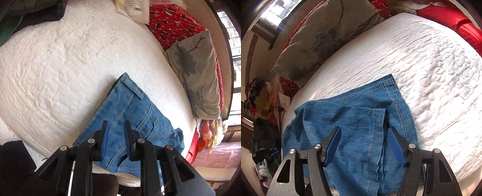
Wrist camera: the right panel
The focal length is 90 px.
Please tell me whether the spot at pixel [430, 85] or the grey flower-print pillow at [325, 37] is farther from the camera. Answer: The grey flower-print pillow at [325, 37]
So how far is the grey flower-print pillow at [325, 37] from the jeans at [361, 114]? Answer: 380mm
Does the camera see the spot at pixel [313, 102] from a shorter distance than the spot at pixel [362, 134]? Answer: No
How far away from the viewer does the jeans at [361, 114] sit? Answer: 152mm
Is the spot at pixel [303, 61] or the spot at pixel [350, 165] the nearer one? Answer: The spot at pixel [350, 165]
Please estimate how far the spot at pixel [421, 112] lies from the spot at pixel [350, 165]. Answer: 141mm
